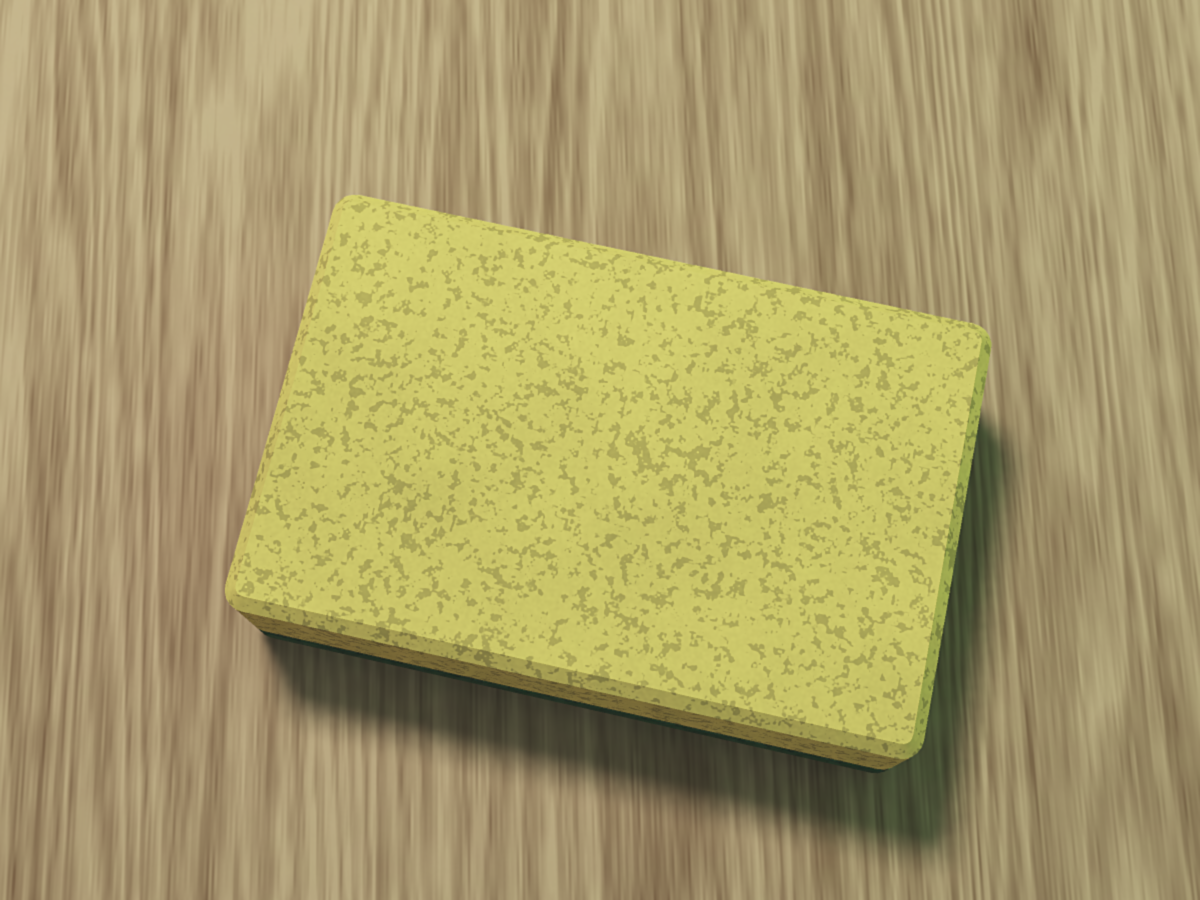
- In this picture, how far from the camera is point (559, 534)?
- 259 mm
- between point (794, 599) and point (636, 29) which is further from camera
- point (636, 29)
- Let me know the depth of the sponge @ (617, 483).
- 262 mm
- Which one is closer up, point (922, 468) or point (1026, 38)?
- point (922, 468)
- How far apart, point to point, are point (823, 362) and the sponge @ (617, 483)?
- 38 mm
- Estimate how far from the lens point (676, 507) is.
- 261 mm
